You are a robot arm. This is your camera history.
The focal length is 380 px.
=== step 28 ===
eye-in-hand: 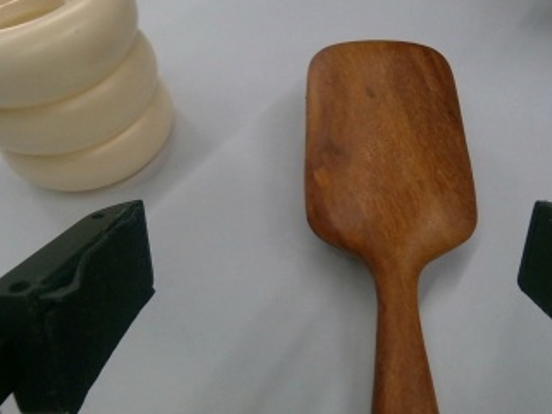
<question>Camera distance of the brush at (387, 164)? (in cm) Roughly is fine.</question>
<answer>18cm.</answer>
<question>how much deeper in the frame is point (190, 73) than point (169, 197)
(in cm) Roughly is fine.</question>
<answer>7cm.</answer>
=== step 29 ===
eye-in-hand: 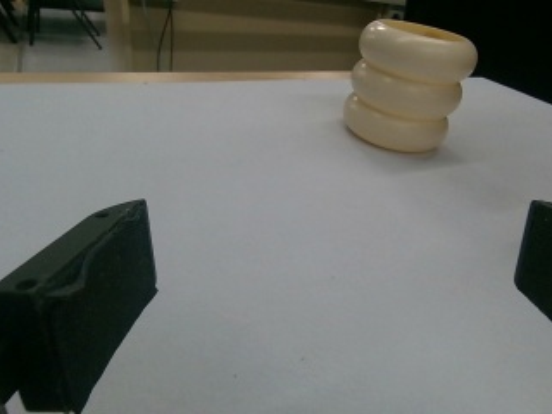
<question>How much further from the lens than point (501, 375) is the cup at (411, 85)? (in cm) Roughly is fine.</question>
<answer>15cm.</answer>
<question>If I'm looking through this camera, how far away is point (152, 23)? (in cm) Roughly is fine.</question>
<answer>142cm.</answer>
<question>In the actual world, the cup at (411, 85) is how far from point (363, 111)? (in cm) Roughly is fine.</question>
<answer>5cm.</answer>
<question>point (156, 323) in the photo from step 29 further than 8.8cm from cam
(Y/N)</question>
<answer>Y.</answer>
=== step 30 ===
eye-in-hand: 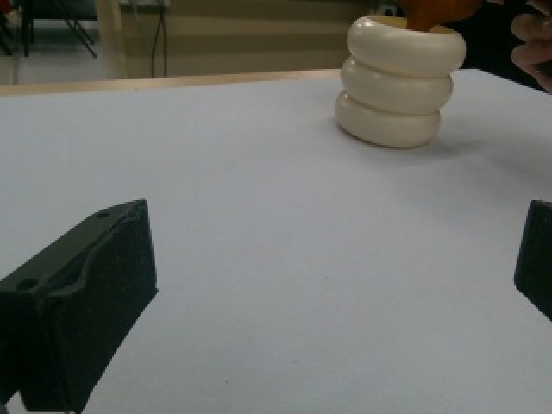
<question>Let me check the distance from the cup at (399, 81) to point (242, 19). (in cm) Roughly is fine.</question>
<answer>140cm.</answer>
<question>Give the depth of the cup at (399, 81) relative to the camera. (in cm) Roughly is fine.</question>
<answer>31cm.</answer>
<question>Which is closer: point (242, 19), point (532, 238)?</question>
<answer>Point (532, 238).</answer>
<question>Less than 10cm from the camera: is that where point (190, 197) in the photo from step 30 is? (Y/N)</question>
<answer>N.</answer>
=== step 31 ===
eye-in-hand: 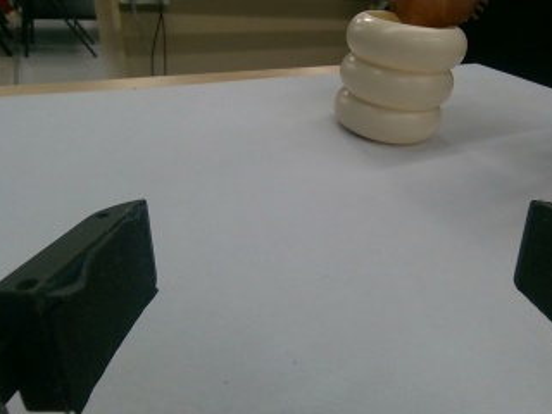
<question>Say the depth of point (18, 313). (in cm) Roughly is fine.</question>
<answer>6cm.</answer>
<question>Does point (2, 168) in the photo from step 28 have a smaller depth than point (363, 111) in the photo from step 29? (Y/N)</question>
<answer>Y.</answer>
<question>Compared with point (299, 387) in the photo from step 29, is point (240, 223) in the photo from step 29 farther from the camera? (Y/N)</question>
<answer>Y.</answer>
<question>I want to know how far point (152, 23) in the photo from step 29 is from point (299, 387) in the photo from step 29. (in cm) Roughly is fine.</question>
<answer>155cm.</answer>
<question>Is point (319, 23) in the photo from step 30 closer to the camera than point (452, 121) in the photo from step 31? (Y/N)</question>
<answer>N.</answer>
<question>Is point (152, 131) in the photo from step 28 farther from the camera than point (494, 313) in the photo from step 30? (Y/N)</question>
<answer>Y.</answer>
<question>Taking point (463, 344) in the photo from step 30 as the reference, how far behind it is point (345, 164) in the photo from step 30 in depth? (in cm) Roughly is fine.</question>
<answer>14cm.</answer>
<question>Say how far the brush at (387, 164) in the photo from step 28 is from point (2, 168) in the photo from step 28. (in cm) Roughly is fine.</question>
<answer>24cm.</answer>
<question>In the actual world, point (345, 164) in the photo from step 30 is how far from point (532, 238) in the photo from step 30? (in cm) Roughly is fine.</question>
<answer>23cm.</answer>
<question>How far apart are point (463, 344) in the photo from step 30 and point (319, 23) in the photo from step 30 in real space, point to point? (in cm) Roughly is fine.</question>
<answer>173cm.</answer>
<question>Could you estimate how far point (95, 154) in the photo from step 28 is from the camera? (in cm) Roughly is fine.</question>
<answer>21cm.</answer>
